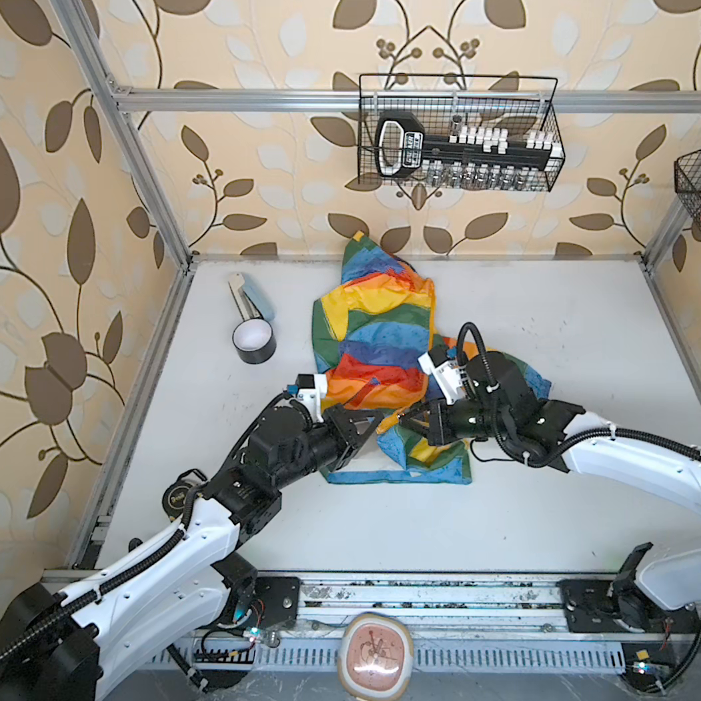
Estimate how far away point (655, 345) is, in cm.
107.1
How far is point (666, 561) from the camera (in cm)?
59.9
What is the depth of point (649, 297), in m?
1.16
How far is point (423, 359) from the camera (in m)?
0.77
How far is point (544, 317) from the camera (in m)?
1.11
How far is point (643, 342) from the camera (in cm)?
107.0
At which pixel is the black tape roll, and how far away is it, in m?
(253, 339), 1.077 m
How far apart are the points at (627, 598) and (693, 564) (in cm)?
15.5
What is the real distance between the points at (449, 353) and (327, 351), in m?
0.34
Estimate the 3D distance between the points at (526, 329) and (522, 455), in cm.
51.6
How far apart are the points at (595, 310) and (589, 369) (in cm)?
16.7
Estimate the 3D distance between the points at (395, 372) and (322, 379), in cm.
23.9
